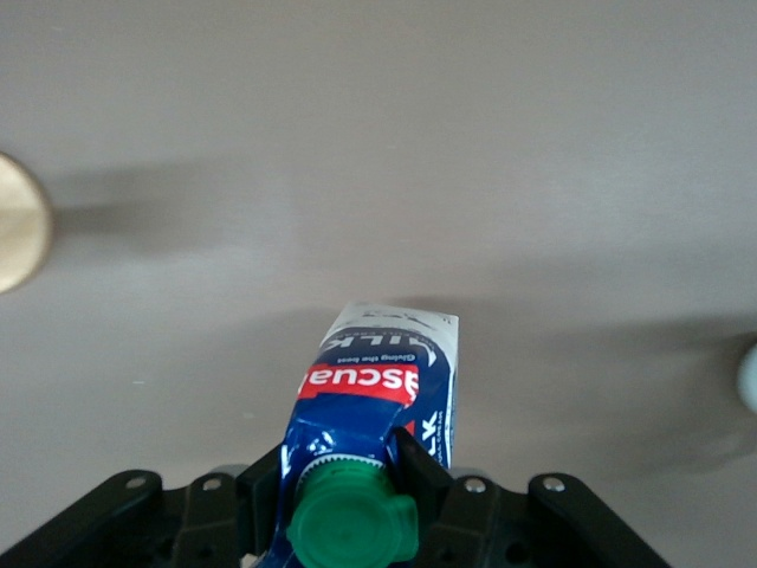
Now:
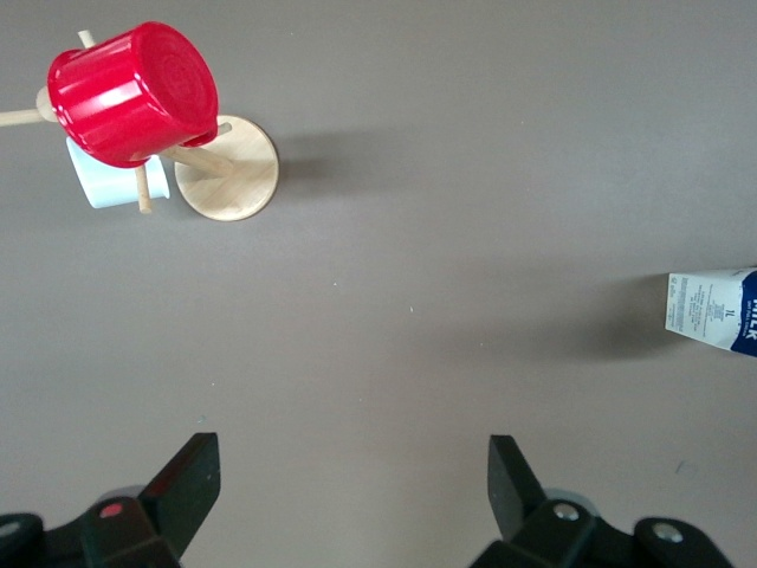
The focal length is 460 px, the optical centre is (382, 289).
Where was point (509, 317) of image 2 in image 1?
hidden
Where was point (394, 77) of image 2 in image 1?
[208, 88]
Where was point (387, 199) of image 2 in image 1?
[206, 259]
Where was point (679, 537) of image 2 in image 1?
on the gripper
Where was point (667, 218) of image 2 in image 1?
[604, 275]
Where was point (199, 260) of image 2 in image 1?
out of view
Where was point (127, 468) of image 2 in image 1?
out of view
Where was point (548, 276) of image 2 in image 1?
hidden
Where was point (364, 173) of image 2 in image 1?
[173, 223]
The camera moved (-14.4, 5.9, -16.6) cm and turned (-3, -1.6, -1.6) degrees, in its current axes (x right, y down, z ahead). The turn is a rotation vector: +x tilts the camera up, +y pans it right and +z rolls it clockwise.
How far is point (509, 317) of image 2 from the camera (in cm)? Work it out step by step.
In image 1: hidden, so can't triangulate
Depth by eye ≈ 57.2 cm
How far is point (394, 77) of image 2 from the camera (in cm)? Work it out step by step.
In image 1: (208, 88)
Lens distortion: small
With the camera's turn undone = (208, 88) rotated by (3, 1.6, 1.6) degrees = (224, 56)
Disparity in x = 224 - 394 = -170 px
Pixels from centre = 224 - 382 = -158 px
Depth = (focal length × move right - pixels from centre × move ahead) / disparity = (460 × (-14.4) - (-158) × (-16.6)) / (-170) = (-6624 - 2622.8) / (-170) = -9246.8 / (-170) = 54.4 cm
